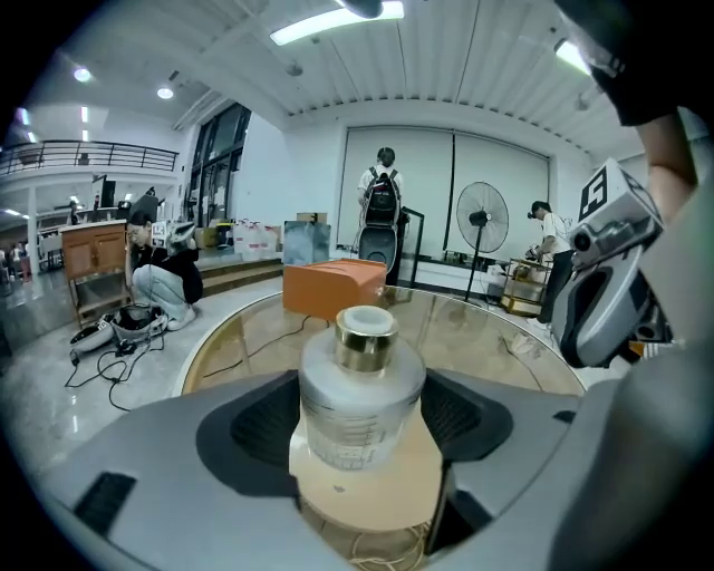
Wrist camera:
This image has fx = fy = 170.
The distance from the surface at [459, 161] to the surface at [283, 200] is 9.8 feet.
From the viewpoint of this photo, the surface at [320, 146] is 7.6 feet away.
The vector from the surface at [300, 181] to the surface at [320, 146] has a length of 2.2 feet.
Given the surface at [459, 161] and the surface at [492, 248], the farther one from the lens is the surface at [459, 161].
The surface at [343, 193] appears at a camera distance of 8.5 feet.
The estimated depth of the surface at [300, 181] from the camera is 8.4 feet.
